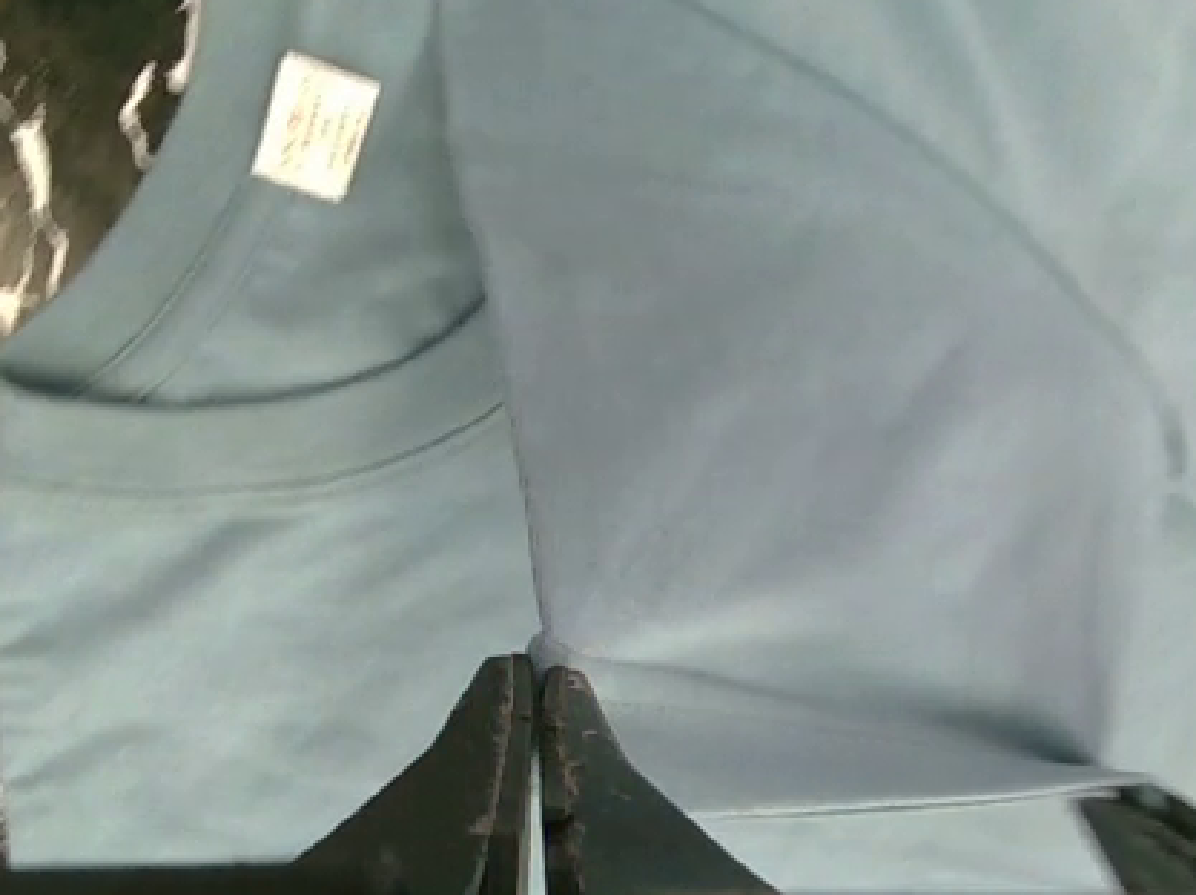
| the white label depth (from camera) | 23.9 cm |
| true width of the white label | 2.1 cm |
